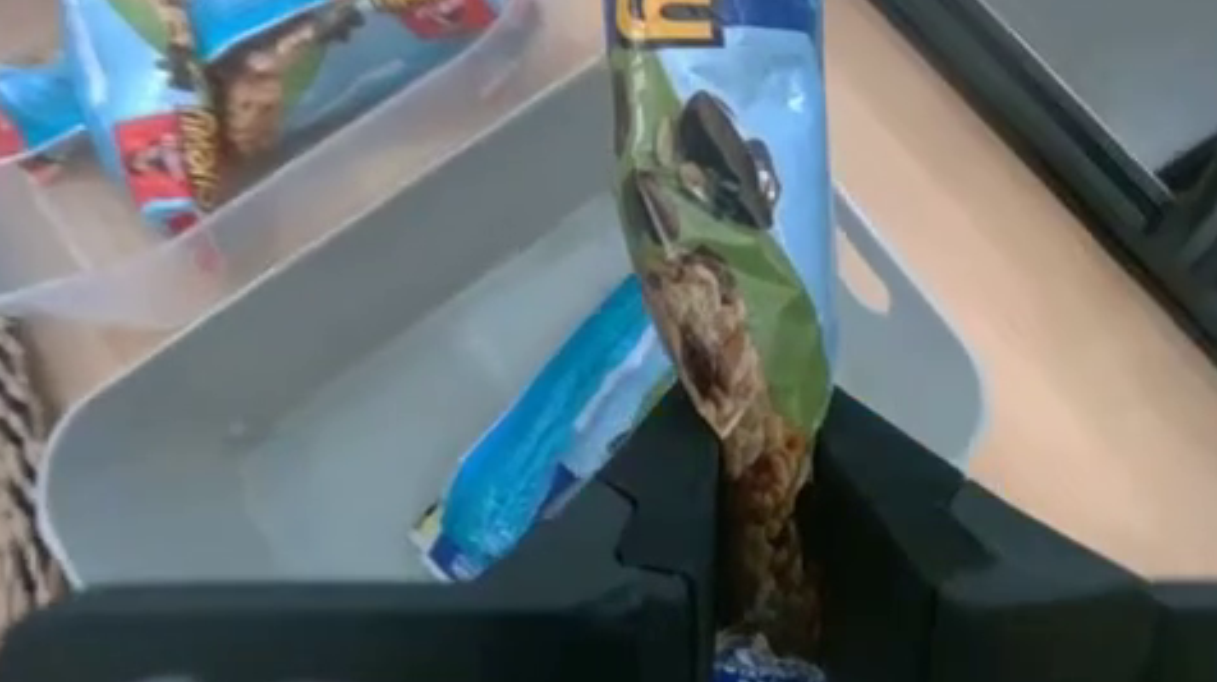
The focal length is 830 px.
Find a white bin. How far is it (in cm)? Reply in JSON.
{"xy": [254, 463], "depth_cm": 25.8}
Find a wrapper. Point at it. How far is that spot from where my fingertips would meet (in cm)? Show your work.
Where the fingertips would meet: at (758, 420), depth ~ 10.9 cm
Wrapper: at (129, 31), depth ~ 25.6 cm
Ahead = object depth - fingertip depth = 25.6 - 10.9 = 14.7 cm
Right of the fingertips ~ -18.2 cm
Down from the fingertips ~ -9.6 cm
Straight-line distance = sqrt(ahead**2 + right**2 + down**2) = sqrt(14.7**2 + (-18.2)**2 + (-9.6)**2) = 25.3 cm
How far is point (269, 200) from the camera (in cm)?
26.0
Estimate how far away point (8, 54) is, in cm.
29.0
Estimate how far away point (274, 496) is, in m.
0.256
